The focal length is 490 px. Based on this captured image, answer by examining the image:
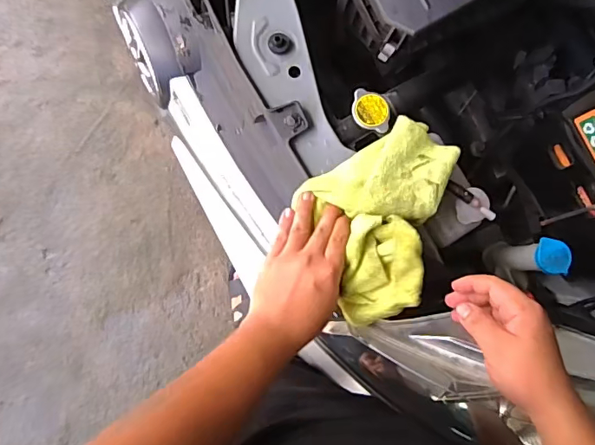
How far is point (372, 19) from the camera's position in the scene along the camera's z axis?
21.91 inches

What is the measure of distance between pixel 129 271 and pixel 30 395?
38.1 cm

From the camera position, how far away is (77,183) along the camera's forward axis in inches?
55.86

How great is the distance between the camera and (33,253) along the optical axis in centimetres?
141.5

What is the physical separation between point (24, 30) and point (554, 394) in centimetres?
157.6

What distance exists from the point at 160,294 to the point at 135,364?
0.622 feet

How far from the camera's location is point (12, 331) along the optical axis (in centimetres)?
138.9

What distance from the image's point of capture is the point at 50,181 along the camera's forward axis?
142.4 centimetres

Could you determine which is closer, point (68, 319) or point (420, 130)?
point (420, 130)

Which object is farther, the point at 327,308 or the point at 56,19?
the point at 56,19

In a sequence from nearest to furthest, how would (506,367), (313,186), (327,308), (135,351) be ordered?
(506,367) < (327,308) < (313,186) < (135,351)

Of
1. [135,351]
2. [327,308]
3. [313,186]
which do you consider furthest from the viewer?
[135,351]

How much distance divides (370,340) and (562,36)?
63.1 centimetres

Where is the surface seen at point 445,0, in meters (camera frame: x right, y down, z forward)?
(0.164, -0.245, 0.517)

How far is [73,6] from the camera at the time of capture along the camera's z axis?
1457 millimetres

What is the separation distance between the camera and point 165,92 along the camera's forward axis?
662 mm

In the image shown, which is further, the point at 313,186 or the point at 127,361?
the point at 127,361

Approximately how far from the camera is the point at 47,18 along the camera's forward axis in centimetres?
145.9

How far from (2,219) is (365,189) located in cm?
120.9

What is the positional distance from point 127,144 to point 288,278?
1.03m

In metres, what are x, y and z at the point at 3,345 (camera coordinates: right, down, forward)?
(-0.728, 0.310, 1.384)

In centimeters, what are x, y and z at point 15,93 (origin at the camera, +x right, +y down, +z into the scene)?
(-73.8, -34.8, 144.6)

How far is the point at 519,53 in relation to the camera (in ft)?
2.79
